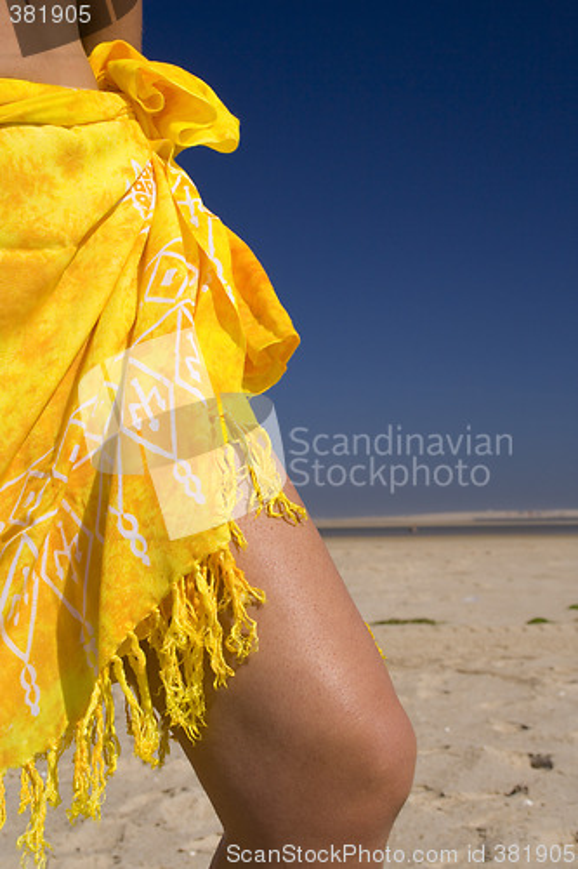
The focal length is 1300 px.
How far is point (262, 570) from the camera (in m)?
1.074
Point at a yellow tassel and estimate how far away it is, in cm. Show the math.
Pixel: (94, 751)
Edges: (85, 815), (106, 668)
Size in pixels = sqrt((106 - 85)**2 + (815 - 668)**2) = 148 px
Actual size ~ 12.5 cm
Distance from the camera = focal length * actual size / size in pixels = 1300 * 12.5 / 148 = 109.8 cm
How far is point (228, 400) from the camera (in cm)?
115.6
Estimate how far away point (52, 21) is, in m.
1.204
